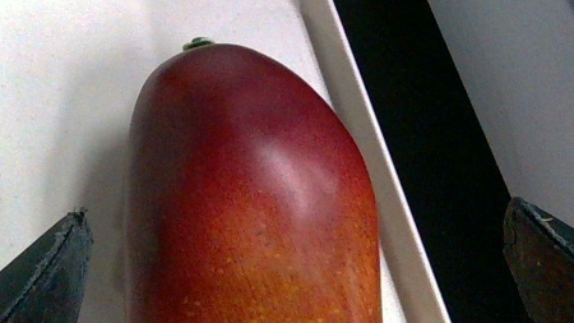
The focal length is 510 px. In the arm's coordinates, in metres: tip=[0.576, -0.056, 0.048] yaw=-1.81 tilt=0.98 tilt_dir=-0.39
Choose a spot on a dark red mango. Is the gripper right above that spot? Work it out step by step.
Dark red mango: at (257, 230)
Where the gripper would land: (287, 220)
Offset right in the picture: about -0.007 m
Offset up in the picture: about -0.003 m
Picture right, in the arm's axes = (cos(yaw), sin(yaw)) = (cos(-1.81), sin(-1.81)) = (-0.237, -0.972)
Picture up, in the arm's axes = (-sin(yaw), cos(yaw)) = (0.972, -0.237)
Move = offset right * picture right + offset up * picture up = -0.007 * (-0.237, -0.972) + (-0.003) * (0.972, -0.237) = (-0.001, 0.008) m
Goal = tip + move = (0.576, -0.056) + (-0.001, 0.008) = (0.575, -0.048) m
Length of the move = sqrt((-0.001)^2 + 0.008^2) = 0.008 m
Lined up (within 0.02 m)? 0.008 < 0.02, so yes
